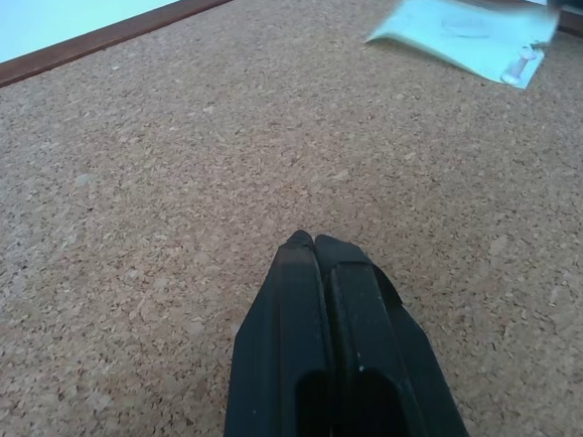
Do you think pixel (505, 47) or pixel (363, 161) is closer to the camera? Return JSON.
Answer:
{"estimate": "pixel (363, 161)"}
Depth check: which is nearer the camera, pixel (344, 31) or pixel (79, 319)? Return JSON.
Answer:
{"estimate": "pixel (79, 319)"}
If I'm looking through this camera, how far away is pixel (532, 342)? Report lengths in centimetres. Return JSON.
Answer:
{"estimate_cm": 9.2}
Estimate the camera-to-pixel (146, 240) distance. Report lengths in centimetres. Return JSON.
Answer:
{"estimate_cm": 11.0}
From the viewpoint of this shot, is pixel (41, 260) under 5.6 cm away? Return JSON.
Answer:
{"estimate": false}
